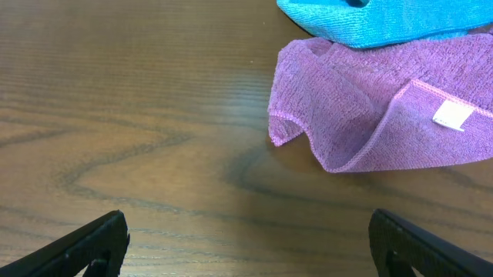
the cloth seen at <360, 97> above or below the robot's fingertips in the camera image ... above
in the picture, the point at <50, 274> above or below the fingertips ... below
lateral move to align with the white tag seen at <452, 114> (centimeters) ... right: 17.7
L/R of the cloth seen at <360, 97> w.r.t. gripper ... right
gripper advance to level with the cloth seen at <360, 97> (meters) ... 0.142
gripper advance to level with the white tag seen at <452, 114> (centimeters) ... 13.0
